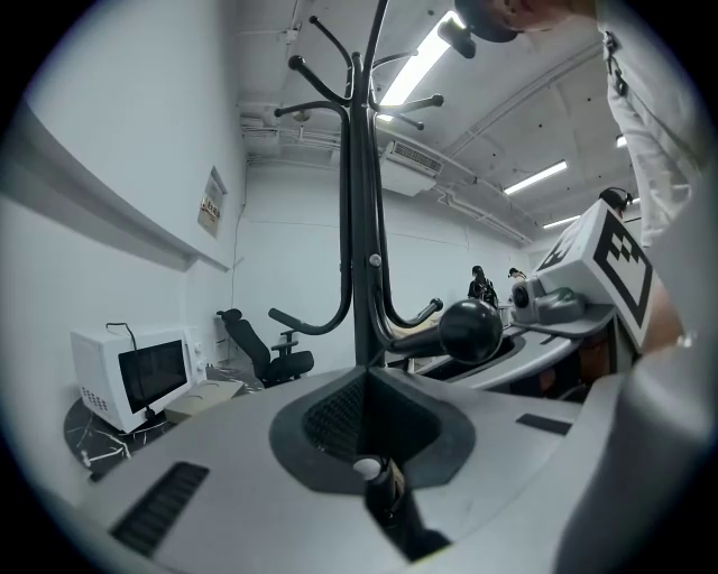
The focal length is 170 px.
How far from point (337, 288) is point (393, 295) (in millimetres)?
861

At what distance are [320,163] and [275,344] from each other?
2.608m

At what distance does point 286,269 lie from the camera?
1.986 metres

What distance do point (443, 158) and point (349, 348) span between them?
120.33 inches

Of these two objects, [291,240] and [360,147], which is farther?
[291,240]

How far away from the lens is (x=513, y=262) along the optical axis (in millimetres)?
4356

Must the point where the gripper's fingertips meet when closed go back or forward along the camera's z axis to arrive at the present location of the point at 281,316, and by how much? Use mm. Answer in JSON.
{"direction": "forward", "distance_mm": 92}

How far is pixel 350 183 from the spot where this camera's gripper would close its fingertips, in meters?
0.187

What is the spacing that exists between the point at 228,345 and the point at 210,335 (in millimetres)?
353

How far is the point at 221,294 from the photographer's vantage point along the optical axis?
149.1cm

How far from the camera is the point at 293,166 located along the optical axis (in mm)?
2106

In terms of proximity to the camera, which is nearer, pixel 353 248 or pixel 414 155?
pixel 353 248

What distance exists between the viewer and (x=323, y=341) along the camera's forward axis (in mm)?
2061

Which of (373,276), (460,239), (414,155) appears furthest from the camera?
(460,239)

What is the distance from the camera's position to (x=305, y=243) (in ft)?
6.933

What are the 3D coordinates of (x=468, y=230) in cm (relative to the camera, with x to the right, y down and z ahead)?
(247.3, -129.7, 350.0)

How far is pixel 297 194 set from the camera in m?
2.122

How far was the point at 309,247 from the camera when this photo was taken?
6.972ft

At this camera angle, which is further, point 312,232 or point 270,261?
point 312,232

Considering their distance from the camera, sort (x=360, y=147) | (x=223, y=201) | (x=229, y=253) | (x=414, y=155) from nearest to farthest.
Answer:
1. (x=360, y=147)
2. (x=223, y=201)
3. (x=229, y=253)
4. (x=414, y=155)

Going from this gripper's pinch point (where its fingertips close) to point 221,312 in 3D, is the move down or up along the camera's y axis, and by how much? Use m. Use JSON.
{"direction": "down", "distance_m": 0.208}

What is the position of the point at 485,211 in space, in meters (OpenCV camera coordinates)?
(2.546, -1.550, 2.914)

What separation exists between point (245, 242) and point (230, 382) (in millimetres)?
1860

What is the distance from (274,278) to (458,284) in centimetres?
322.3

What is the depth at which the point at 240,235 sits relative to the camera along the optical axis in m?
1.792

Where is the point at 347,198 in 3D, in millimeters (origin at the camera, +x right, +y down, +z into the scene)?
(-18, -99, 181)

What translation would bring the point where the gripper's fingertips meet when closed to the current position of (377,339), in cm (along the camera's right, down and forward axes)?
(0.6, -0.1, 5.0)
